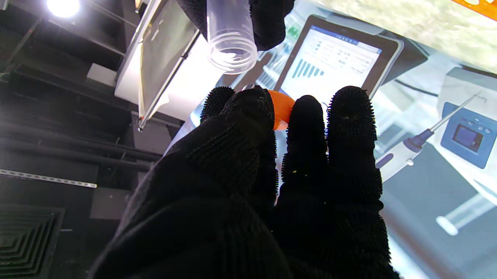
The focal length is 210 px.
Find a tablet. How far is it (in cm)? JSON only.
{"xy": [340, 57], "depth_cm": 73.0}
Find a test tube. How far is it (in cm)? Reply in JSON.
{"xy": [231, 56], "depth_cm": 11.6}
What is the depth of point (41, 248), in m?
1.508
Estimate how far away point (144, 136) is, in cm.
312.1
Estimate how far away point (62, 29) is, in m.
3.301
